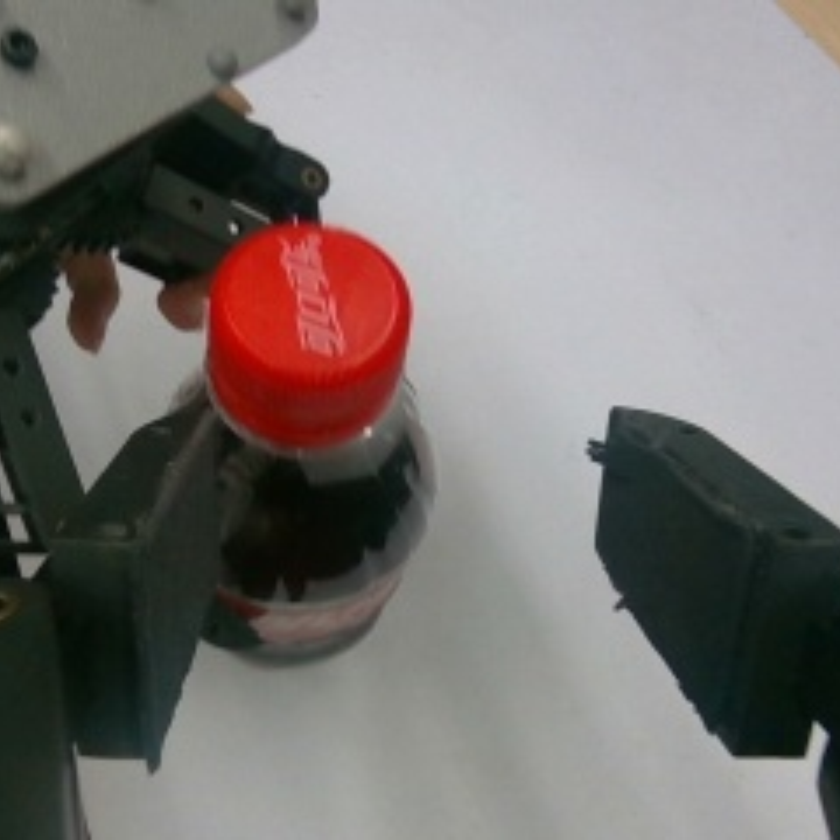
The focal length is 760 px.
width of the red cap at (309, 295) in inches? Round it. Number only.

1

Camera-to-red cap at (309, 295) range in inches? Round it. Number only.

5

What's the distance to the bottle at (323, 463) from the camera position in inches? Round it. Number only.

5

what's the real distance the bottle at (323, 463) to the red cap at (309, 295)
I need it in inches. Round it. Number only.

1

